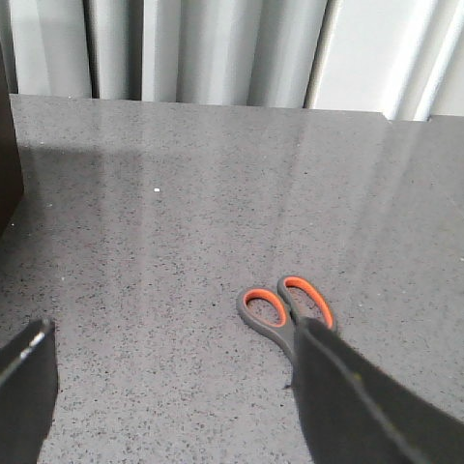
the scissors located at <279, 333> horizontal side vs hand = Right.
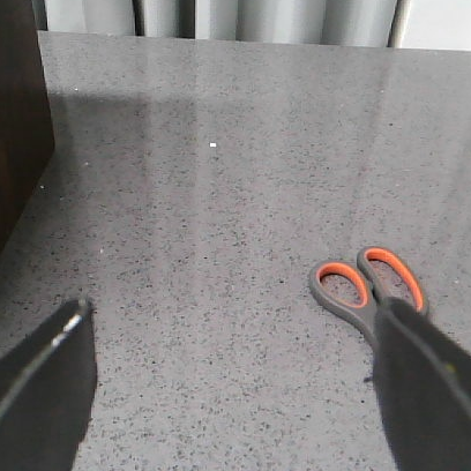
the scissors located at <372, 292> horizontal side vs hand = Right.
